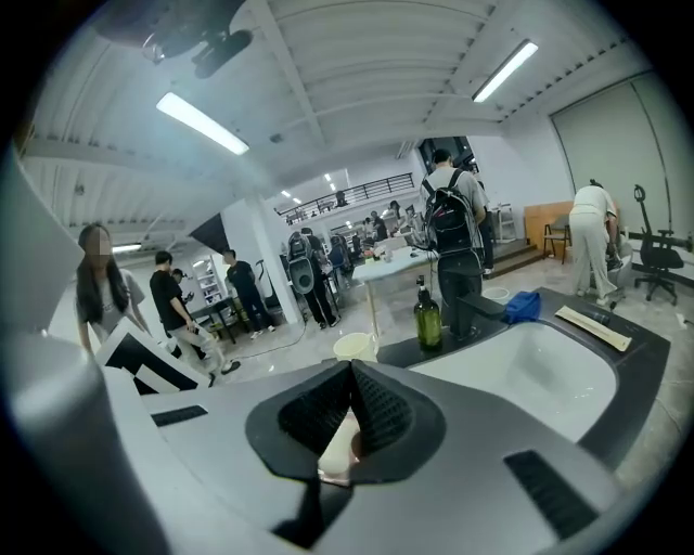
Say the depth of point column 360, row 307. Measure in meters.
2.93 m.
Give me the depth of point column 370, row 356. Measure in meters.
0.34 m.
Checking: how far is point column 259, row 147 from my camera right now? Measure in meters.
1.91 m.
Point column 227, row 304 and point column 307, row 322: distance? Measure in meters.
1.89 m.
